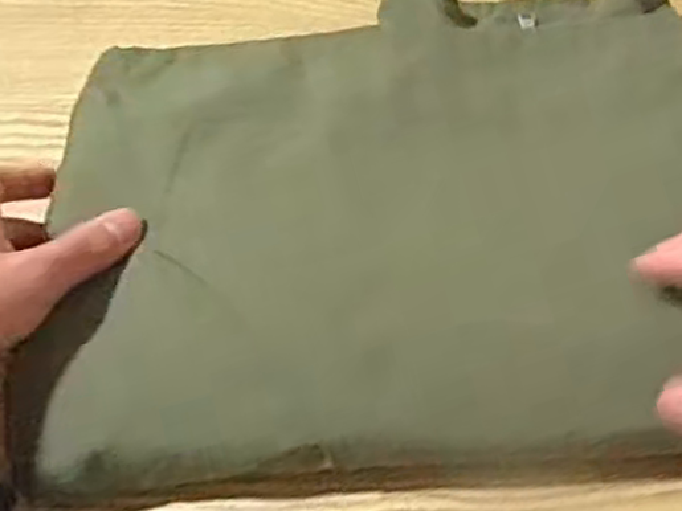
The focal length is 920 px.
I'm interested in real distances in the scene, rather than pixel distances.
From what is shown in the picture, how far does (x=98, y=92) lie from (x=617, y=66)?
0.900 feet

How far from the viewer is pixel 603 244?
0.412 metres

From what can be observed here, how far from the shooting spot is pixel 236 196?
44.4cm

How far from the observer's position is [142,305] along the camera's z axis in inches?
16.14

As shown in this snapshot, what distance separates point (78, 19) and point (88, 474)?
28.4 cm

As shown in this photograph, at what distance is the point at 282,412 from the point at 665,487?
0.173 m

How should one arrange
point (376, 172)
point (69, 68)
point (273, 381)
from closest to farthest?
point (273, 381)
point (376, 172)
point (69, 68)

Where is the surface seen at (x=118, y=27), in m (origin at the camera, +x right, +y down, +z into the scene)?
(-0.127, -0.134, 0.557)

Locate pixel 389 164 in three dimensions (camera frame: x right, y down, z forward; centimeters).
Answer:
(2.5, -4.5, 45.4)

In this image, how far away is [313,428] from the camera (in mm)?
388

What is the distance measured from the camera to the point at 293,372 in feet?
1.292

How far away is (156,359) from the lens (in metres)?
0.398

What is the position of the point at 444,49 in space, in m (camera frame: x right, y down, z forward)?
(0.057, -0.114, 0.498)

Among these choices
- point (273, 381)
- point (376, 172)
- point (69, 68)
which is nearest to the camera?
point (273, 381)

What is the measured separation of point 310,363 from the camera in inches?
15.54

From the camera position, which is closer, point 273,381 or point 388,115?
point 273,381

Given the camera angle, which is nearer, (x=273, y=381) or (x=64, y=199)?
(x=273, y=381)

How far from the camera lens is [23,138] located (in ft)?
1.730

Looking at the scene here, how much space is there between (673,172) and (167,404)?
25.2 centimetres

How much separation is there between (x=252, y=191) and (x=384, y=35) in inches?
5.13

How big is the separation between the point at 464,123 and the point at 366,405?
0.159m

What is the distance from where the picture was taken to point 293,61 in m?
0.502
